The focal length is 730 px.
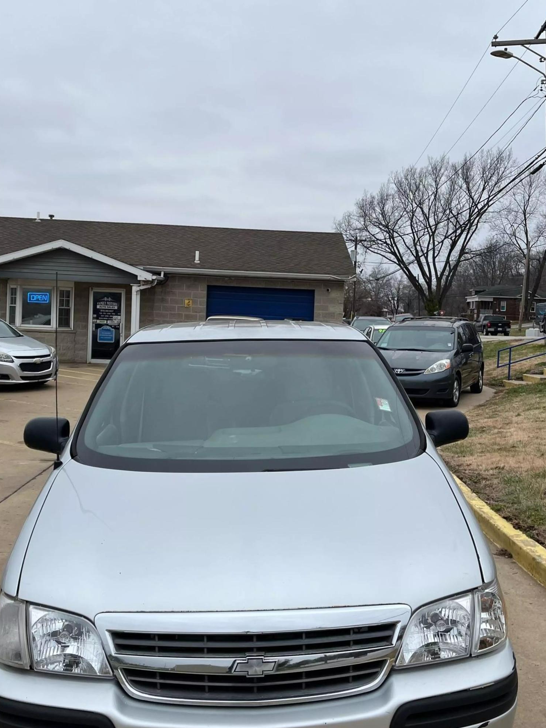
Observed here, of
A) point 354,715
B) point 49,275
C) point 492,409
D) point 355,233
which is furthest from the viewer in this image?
point 355,233

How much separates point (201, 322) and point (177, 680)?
104 inches

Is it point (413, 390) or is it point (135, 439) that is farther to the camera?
point (413, 390)

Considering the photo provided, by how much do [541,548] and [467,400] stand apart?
10305 mm

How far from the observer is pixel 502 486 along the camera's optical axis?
22.8 feet

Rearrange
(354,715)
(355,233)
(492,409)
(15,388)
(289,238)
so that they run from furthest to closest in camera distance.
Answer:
(355,233)
(289,238)
(15,388)
(492,409)
(354,715)

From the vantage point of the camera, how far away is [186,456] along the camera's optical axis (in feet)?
10.4

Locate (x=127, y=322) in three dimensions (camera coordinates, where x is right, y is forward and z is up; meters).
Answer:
(-4.44, 22.25, 1.27)

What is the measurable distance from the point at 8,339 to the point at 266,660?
14866 millimetres

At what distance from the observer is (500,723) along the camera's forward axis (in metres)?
2.25

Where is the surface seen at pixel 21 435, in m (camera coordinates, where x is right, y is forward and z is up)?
(-3.45, 10.07, -0.97)

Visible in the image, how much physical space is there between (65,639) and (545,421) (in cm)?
919

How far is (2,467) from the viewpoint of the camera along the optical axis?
316 inches

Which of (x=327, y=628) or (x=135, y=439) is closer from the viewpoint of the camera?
(x=327, y=628)

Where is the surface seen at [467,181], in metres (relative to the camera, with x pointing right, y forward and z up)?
(13.10, 48.96, 12.35)

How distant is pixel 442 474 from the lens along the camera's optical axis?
3.05 m

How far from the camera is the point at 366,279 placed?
70.7 m

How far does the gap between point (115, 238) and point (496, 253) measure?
52.2 metres

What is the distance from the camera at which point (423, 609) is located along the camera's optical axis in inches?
88.4

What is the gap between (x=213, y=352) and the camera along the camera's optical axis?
383 centimetres

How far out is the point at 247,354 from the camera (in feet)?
12.5

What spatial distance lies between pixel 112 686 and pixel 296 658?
1.79 feet

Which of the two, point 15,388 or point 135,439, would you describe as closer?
point 135,439
